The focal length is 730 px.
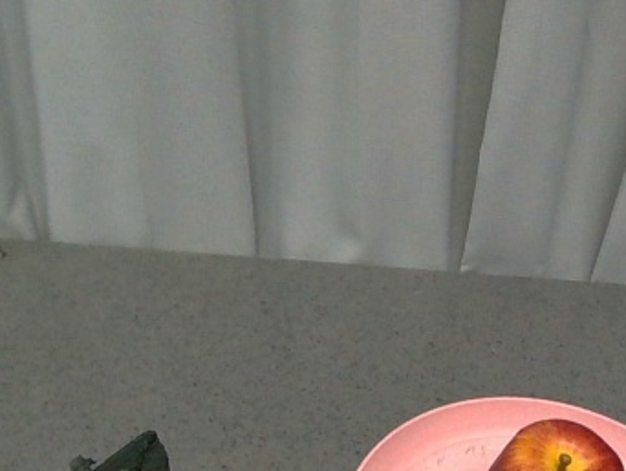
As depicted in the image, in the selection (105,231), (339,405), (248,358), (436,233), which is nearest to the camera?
(339,405)

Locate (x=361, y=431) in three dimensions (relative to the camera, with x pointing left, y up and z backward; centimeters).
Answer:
(-3.4, -13.9, -50.7)

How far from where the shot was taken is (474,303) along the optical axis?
659mm

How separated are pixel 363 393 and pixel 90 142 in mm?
363

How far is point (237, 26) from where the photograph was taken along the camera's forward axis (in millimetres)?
651

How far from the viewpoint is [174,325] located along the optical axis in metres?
0.634

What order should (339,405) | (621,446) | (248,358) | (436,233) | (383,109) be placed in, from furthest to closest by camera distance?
(436,233) → (383,109) → (248,358) → (339,405) → (621,446)

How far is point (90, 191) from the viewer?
0.748 meters

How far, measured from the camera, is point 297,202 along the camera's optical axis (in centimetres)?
71.7

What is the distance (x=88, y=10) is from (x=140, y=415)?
347 millimetres

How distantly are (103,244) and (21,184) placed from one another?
101 mm

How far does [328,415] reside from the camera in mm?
525

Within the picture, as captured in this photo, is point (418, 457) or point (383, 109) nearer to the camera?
point (418, 457)

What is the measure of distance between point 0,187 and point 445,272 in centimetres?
44.7

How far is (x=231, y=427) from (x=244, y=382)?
5.1 centimetres

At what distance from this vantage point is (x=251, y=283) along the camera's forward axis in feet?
2.281

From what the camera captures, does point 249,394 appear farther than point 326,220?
No

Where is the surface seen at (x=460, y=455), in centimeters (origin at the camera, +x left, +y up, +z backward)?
(-9.8, -14.7, -46.9)

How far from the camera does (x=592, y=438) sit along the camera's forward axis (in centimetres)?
38.2

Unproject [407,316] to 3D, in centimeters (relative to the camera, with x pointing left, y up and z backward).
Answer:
(-8.4, -7.2, -64.1)

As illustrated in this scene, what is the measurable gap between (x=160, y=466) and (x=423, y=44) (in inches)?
22.00

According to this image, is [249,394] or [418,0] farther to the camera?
[418,0]

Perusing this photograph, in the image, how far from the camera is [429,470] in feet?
1.502
